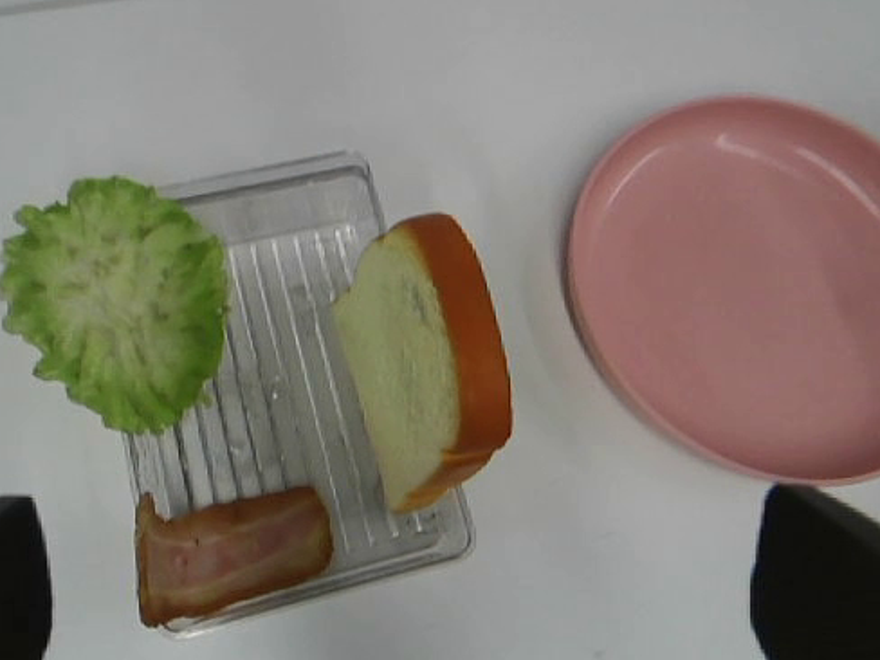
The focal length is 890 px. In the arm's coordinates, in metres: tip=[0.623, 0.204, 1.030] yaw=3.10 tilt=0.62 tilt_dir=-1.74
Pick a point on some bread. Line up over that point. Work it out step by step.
Bread: at (417, 330)
Going straight down, the gripper lands at: (323, 550)
Offset right in the image ≈ 0.028 m
Offset up in the image ≈ 0.079 m
Image right, in the arm's axes = (cos(yaw), sin(yaw)) = (cos(3.10), sin(3.10)) = (-0.999, 0.042)
Image up, in the arm's axes = (-sin(yaw), cos(yaw)) = (-0.042, -0.999)
Move = offset right * image right + offset up * image up = 0.028 * (-0.999, 0.042) + 0.079 * (-0.042, -0.999) = (-0.031, -0.078) m
New position = tip + move = (0.623, 0.204) + (-0.031, -0.078) = (0.592, 0.126) m
Distance to move = sqrt((-0.031)^2 + (-0.078)^2) = 0.084 m
Lined up before moving (within 0.02 m)? 0.084 >= 0.02, so no
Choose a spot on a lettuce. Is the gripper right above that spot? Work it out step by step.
Lettuce: at (112, 282)
Going straight down, the gripper lands at: (323, 550)
Offset right in the image ≈ -0.097 m
Offset up in the image ≈ 0.112 m
Image right, in the arm's axes = (cos(yaw), sin(yaw)) = (cos(3.10), sin(3.10)) = (-0.999, 0.042)
Image up, in the arm's axes = (-sin(yaw), cos(yaw)) = (-0.042, -0.999)
Move = offset right * image right + offset up * image up = -0.097 * (-0.999, 0.042) + 0.112 * (-0.042, -0.999) = (0.092, -0.116) m
New position = tip + move = (0.623, 0.204) + (0.092, -0.116) = (0.715, 0.088) m
Distance to move = sqrt(0.092^2 + (-0.116)^2) = 0.148 m
Lined up (within 0.02 m)? 0.148 >= 0.02, so no
